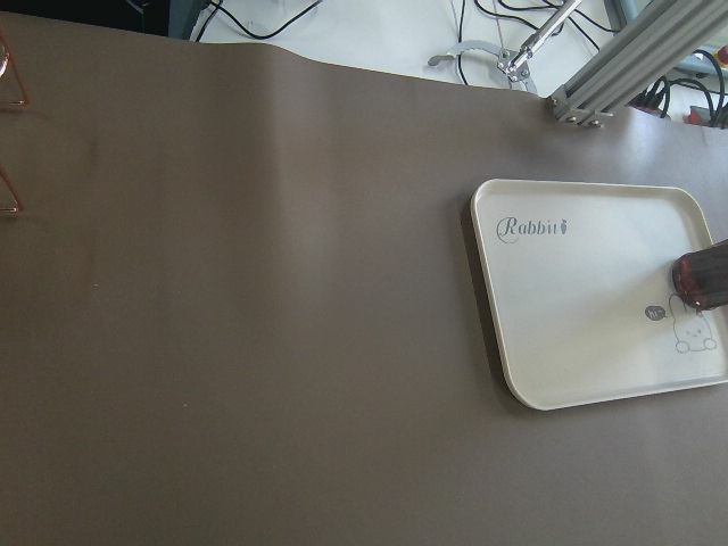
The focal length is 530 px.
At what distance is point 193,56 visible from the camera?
0.462 metres

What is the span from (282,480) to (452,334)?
0.185 metres

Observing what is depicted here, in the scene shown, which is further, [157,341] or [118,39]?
[118,39]

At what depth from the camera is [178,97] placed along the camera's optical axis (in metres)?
0.446

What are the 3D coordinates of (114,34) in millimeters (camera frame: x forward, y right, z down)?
(443, -210, -203)

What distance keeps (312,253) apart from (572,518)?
0.314 meters

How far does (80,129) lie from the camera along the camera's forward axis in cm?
41.0

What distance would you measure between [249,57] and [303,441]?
0.339 meters

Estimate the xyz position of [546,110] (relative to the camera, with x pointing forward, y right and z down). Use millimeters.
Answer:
(588, 202, -184)

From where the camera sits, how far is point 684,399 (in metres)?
0.527

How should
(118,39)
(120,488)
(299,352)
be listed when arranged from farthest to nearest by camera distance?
(118,39) → (299,352) → (120,488)

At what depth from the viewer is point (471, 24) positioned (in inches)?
29.46

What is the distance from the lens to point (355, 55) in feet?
2.170

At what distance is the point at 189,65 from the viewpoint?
45.8 cm

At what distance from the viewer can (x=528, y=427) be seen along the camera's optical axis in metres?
0.460

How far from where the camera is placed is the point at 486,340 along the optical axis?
473mm

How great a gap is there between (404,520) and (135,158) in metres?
0.349

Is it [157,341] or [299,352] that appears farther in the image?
[299,352]

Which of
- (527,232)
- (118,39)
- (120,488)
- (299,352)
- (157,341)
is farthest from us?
(527,232)

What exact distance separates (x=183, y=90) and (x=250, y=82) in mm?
59

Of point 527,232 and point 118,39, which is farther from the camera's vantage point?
point 527,232

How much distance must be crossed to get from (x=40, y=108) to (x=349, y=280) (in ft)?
0.900

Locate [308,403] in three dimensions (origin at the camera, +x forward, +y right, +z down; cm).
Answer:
(40.3, -4.2, 9.7)
